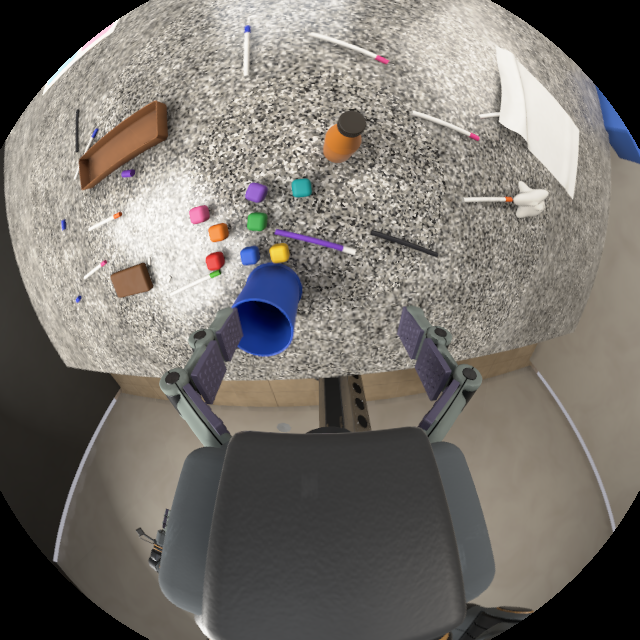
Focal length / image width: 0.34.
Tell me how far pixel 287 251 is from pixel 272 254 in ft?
0.082

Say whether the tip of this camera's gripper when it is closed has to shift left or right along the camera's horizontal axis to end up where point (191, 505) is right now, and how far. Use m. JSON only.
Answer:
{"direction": "left", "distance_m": 0.029}

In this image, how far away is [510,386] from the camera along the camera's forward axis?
5.267ft

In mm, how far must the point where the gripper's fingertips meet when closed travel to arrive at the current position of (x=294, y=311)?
184

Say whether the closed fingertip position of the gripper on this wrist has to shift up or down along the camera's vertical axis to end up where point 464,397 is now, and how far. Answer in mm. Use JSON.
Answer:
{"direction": "down", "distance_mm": 35}

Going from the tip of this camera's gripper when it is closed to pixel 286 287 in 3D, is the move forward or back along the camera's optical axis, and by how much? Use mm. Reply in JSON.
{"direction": "forward", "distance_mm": 191}

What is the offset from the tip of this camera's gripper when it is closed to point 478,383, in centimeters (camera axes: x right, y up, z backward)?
(6.9, -2.8, 6.5)

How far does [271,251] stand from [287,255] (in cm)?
2.7

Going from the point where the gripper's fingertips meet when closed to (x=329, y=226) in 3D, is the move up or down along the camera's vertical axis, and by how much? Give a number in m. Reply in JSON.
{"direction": "up", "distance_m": 0.157}

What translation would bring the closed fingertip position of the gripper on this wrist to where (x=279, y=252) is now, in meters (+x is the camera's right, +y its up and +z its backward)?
(-0.065, 0.109, -0.197)

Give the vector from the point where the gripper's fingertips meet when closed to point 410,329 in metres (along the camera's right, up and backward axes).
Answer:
(0.054, -0.005, 0.017)

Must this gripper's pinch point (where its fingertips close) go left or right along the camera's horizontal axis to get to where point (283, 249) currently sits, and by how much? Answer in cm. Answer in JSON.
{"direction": "left", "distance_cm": 5.9}

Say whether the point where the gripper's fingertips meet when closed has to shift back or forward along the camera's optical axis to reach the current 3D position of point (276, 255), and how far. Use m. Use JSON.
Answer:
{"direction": "forward", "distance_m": 0.199}

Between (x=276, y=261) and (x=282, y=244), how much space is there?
0.098ft

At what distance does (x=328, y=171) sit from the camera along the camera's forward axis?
11.44 inches

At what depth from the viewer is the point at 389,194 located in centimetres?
31.0

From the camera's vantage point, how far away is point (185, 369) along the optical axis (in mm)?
87

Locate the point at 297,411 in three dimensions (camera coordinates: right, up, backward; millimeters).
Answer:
(-196, -799, -1787)

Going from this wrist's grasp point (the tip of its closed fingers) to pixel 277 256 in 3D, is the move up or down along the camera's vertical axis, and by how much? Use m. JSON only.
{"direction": "up", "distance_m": 0.103}

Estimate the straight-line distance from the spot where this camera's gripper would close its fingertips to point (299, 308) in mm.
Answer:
293
